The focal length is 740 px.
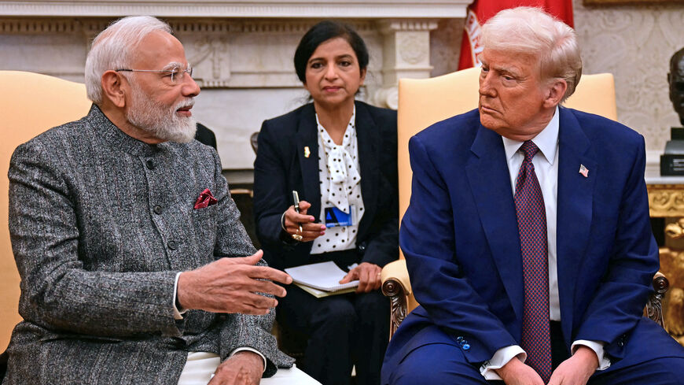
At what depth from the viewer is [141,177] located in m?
2.05

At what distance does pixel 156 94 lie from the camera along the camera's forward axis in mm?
2104

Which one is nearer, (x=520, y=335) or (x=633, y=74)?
(x=520, y=335)

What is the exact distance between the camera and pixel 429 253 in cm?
212

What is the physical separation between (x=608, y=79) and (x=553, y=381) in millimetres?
1539

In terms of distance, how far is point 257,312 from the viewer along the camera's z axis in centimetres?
187

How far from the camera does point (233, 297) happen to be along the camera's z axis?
181cm

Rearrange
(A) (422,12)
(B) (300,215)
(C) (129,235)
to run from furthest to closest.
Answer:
(A) (422,12) > (B) (300,215) > (C) (129,235)

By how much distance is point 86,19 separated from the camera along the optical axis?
14.3ft

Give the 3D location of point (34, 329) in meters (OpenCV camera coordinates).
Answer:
(-0.79, 0.35, 1.91)

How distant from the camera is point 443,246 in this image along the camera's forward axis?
2.12 meters

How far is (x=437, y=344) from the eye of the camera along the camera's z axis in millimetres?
2027

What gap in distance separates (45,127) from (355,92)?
1.29 metres

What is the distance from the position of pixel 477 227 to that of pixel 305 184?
1.04 m

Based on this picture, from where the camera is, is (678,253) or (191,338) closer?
(191,338)

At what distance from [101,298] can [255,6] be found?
9.39 ft

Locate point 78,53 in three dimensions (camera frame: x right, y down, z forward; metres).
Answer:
(-1.58, -0.84, 4.44)

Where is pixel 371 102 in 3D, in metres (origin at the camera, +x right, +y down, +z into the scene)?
(0.19, -0.58, 4.80)

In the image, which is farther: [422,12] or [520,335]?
[422,12]

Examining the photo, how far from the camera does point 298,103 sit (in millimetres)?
4590

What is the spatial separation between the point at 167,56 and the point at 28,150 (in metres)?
0.47

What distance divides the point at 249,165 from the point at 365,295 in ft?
6.76

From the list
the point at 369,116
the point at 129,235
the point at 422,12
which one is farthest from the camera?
the point at 422,12
